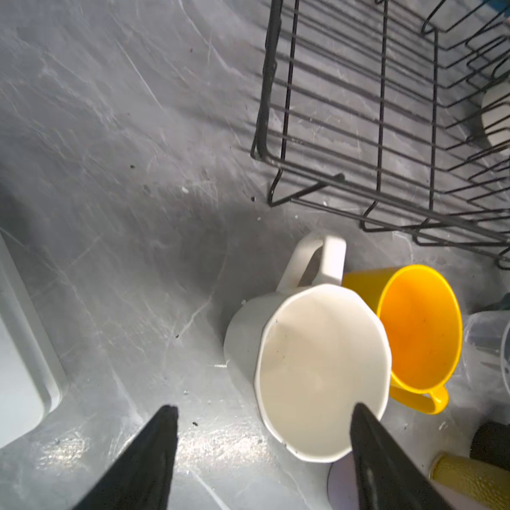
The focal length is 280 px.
> To drag the yellow mug @ (408, 294) toward the middle of the image, which side of it do you hold, left or right?
left
> Suppose two copies of the yellow mug @ (408, 294) slid sideways at the same speed in opposite directions. Which way, left or right, is the one that exits the photo last going?
left
